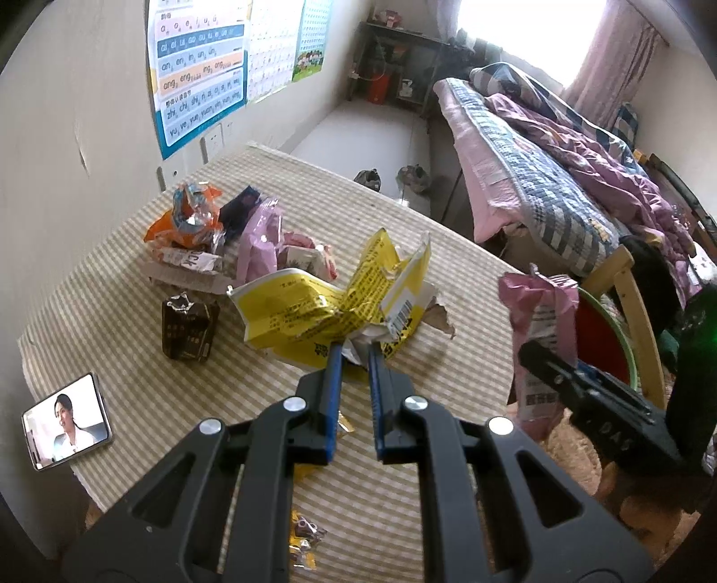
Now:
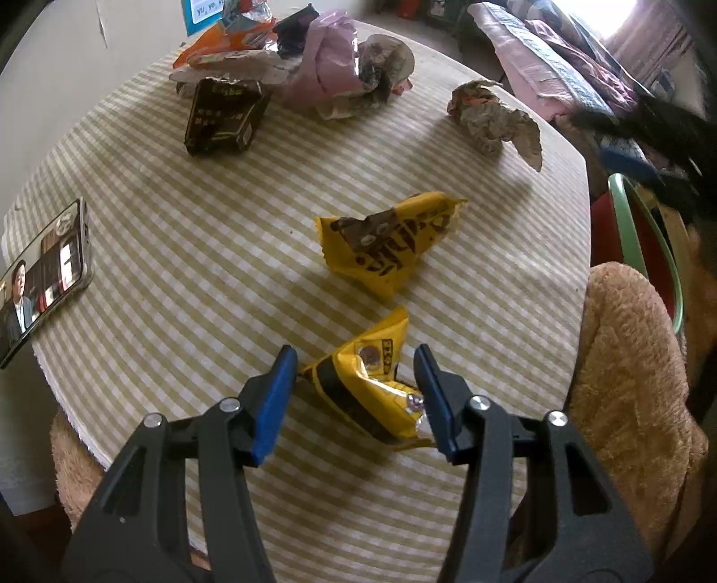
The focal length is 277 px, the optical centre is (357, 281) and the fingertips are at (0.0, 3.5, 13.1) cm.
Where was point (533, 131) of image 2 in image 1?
[441, 312]
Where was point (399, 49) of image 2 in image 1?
[314, 261]
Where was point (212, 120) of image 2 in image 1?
[179, 333]
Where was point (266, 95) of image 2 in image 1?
[214, 315]
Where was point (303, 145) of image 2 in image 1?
[248, 354]
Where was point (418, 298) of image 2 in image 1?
[332, 485]
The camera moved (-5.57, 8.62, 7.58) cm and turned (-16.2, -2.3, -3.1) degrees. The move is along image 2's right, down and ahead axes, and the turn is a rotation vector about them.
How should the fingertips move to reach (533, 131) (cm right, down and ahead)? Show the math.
In image 1: (441, 312)
Lens distortion: too large to triangulate
Depth ≈ 16.4 cm
Right of the camera ≈ 14.2 cm
Down from the camera ≈ -12.1 cm
Offset = (right, down, depth) - fingertips = (14.2, -12.1, 16.4) - (0.0, 3.5, 13.1) = (14.2, -15.6, 3.3) cm
Between the fingers? no
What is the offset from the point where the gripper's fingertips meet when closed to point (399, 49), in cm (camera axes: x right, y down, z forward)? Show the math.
In image 1: (314, 261)
Lens distortion: too large to triangulate
Depth ≈ 14.7 cm
Right of the camera ≈ 3.1 cm
Down from the camera ≈ -17.0 cm
Offset = (right, down, depth) - fingertips = (3.1, -17.0, 14.7) - (0.0, 3.5, 13.1) = (3.1, -20.5, 1.6) cm
Between the fingers? no
